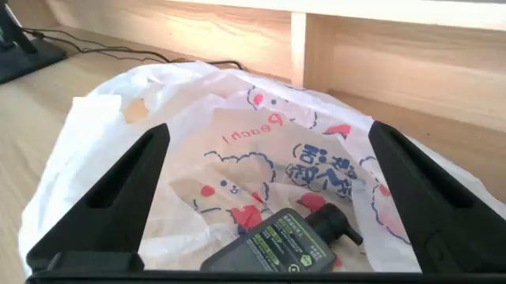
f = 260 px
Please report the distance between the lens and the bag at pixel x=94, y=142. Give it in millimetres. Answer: roughly 162 millimetres
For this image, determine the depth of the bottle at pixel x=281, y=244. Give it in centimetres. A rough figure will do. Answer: roughly 22 centimetres
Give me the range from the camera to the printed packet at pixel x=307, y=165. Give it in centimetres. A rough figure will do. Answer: roughly 30 centimetres
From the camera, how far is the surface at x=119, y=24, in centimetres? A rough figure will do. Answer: roughly 69 centimetres
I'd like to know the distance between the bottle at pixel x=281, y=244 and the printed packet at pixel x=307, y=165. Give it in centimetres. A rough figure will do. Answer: roughly 11 centimetres
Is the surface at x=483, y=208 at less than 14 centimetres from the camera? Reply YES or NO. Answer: YES
